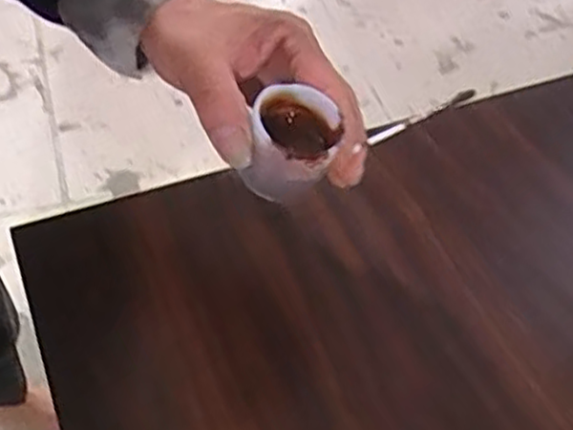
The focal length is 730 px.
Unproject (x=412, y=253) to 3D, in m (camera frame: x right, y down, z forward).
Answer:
(0.091, 0.028, 0.536)

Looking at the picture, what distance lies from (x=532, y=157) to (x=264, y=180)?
12.25 inches

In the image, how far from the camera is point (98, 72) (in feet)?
6.13

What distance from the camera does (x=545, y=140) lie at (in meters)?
0.61

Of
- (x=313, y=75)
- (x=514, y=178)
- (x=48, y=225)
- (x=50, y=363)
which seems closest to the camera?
(x=313, y=75)

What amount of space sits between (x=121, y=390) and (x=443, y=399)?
0.656 ft

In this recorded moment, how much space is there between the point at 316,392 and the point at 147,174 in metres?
1.28

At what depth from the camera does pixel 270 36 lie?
1.277 ft

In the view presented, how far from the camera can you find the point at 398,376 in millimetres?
467

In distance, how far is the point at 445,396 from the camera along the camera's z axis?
1.519 feet

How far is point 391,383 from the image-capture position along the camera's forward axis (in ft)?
1.52

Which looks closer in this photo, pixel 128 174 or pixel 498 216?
pixel 498 216

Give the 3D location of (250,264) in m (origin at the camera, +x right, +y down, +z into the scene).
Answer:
(-0.025, 0.034, 0.514)

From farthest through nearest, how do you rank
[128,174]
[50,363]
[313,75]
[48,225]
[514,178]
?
[128,174]
[514,178]
[48,225]
[50,363]
[313,75]

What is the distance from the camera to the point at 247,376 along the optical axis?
0.46 metres

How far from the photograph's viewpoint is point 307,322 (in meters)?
0.49

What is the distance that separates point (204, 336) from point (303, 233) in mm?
107

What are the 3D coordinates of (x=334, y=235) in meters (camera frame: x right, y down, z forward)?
(0.035, 0.015, 0.534)

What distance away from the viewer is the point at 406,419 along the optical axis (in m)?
0.45

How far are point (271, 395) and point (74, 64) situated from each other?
160.3 cm

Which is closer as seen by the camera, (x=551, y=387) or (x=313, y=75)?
(x=313, y=75)

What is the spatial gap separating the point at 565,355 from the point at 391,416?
13.0cm

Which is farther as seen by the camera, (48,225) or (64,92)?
(64,92)
